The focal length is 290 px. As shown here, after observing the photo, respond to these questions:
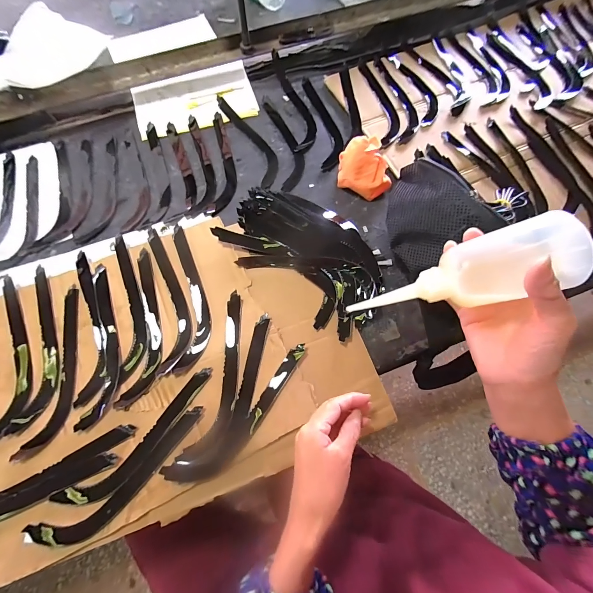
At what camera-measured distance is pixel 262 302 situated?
0.412 metres

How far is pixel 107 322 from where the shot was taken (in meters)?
0.400

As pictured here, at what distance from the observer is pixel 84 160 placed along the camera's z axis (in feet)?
1.683

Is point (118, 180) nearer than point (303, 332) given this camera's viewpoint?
No

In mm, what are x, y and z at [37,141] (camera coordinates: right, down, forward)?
(-458, -274, 531)

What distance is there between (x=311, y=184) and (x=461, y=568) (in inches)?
19.27

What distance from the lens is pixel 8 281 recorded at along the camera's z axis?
1.385ft

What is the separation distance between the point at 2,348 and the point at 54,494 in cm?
20.1

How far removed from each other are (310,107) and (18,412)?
64.4 centimetres

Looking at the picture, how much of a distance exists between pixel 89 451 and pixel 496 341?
45.7 cm

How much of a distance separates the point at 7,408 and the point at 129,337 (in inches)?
6.44

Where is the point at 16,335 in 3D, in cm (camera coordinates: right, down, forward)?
(-37.5, 5.3, 39.5)

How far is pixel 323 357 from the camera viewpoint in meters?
0.387

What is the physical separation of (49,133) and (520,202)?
0.772m

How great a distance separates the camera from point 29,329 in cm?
39.6

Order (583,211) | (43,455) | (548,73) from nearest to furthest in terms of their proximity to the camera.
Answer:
(43,455) < (583,211) < (548,73)

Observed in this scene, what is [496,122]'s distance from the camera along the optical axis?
0.513 meters

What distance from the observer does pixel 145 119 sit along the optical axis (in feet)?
1.760

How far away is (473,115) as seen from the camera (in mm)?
527

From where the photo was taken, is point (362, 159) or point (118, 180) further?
point (118, 180)

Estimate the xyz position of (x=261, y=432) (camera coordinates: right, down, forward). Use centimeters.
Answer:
(-4.3, 16.7, 35.5)

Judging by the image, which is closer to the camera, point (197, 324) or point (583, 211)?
point (197, 324)

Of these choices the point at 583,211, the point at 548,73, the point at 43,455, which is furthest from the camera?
the point at 548,73
